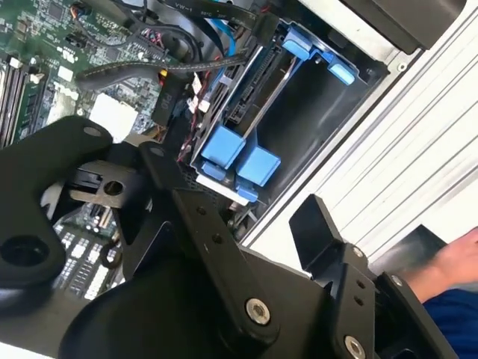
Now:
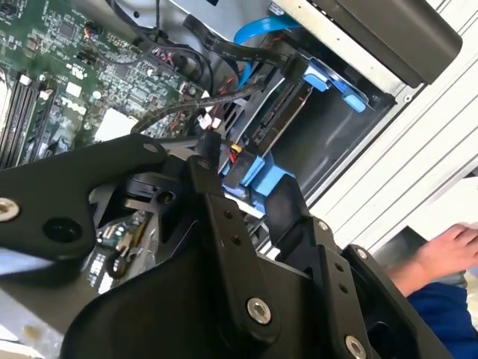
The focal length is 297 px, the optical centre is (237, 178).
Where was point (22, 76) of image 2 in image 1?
[12, 59]
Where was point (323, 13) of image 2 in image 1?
out of view
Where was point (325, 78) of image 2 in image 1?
[308, 47]
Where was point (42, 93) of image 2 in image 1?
[32, 76]
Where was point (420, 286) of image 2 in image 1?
[439, 292]
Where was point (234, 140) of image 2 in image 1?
[213, 120]
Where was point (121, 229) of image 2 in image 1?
hidden
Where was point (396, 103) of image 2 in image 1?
[389, 73]
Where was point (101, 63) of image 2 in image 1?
[91, 46]
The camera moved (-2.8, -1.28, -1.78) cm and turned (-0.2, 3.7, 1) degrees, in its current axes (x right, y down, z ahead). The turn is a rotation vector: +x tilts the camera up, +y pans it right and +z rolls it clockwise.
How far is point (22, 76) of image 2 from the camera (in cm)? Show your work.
In image 1: (12, 59)
Lens distortion: small
Without the rotation = (12, 59) rotated by (0.2, -3.7, -1) degrees = (-22, 56)
Parallax in x = -22 − 22 = -44 px
Pixels from centre = -22 − 237 = -259 px
Depth = (focal length × move right − pixels from centre × move ahead) / parallax = (297 × (-2.8) − (-259) × (-1.78)) / (-44) = (-831.6 − 461.02) / (-44) = -1292.62 / (-44) = 29.4 cm
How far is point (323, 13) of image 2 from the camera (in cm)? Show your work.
In image 1: out of view, so can't triangulate
Depth by eye ≈ 15.6 cm
